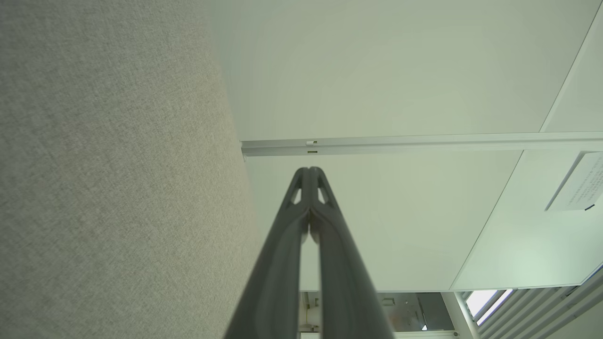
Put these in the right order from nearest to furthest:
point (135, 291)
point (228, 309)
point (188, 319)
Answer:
point (135, 291) → point (188, 319) → point (228, 309)

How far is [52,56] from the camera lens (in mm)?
114

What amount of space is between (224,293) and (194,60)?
303 millimetres

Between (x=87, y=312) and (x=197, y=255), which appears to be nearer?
(x=87, y=312)

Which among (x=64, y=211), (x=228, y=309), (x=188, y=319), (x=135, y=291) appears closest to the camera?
(x=64, y=211)

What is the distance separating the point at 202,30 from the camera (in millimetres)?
283

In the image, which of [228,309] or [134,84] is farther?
[228,309]

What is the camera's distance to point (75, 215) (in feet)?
0.41

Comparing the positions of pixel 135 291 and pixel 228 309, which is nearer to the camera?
pixel 135 291

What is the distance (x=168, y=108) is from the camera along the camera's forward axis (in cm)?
21.2

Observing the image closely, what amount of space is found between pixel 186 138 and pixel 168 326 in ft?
0.58

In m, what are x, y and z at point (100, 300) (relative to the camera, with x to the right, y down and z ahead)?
(-0.129, 0.088, 0.138)

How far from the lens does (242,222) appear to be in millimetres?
396

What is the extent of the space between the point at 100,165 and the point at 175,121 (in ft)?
0.29

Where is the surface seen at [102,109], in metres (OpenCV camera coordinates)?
(-0.130, -0.034, 0.144)

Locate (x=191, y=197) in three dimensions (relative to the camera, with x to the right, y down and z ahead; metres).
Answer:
(-0.118, 0.038, 0.241)

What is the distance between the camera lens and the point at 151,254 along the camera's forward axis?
183 millimetres

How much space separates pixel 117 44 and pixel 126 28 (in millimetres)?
19

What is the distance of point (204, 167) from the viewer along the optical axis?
0.890ft

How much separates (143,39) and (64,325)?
202 mm

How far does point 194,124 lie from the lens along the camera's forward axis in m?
0.25

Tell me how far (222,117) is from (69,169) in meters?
0.22

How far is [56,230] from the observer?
0.378ft
